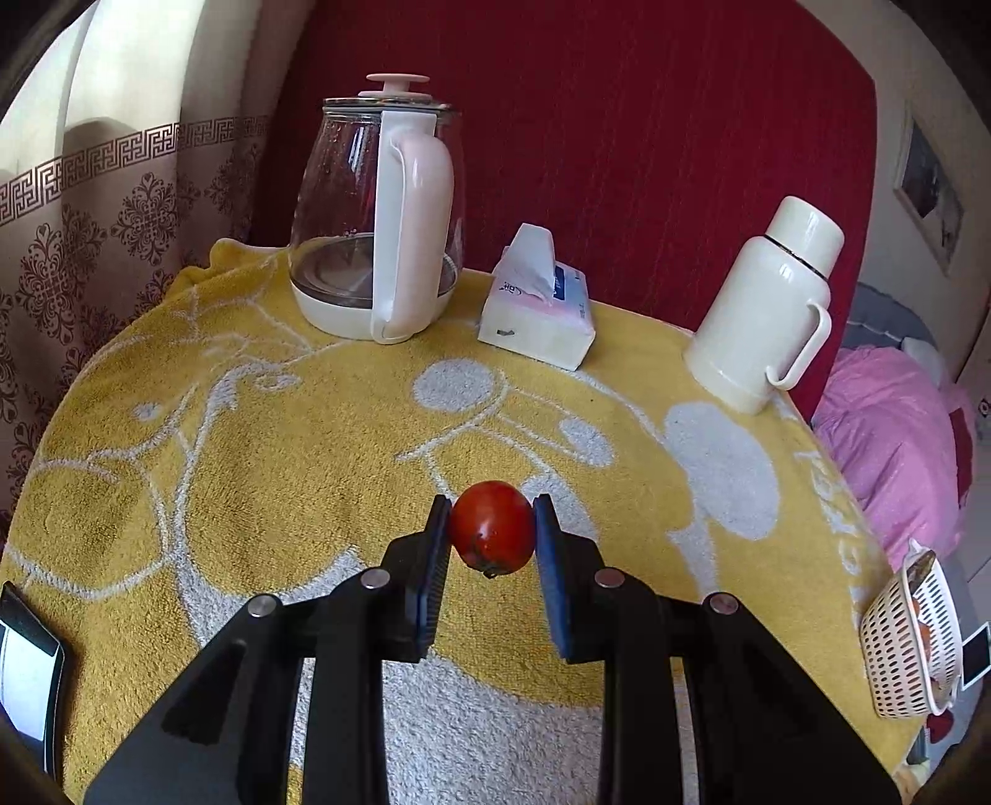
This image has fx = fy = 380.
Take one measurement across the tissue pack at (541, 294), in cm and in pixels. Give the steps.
Physical size ≈ 8.8 cm
Endpoints: (493, 278), (590, 311)
Size in pixels = √((590 − 493)² + (311 − 278)²) = 102 px
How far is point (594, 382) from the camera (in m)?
0.320
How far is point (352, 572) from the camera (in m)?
0.156
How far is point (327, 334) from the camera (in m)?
0.283
